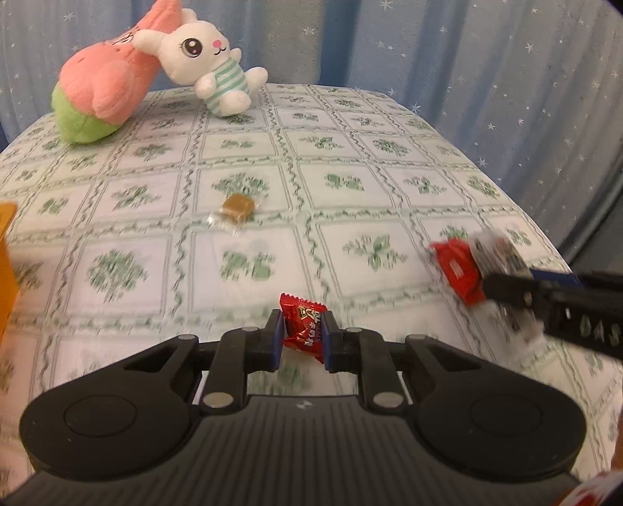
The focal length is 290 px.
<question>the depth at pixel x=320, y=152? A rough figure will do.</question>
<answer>The depth is 33 cm.</answer>
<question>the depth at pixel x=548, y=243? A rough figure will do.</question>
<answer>The depth is 28 cm.</answer>
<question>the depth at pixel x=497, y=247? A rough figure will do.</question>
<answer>The depth is 16 cm.</answer>
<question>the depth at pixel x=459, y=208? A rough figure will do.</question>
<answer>The depth is 29 cm.</answer>
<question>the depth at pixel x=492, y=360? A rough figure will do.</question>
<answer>The depth is 17 cm.</answer>
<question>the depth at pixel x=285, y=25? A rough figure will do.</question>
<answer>The depth is 46 cm.</answer>
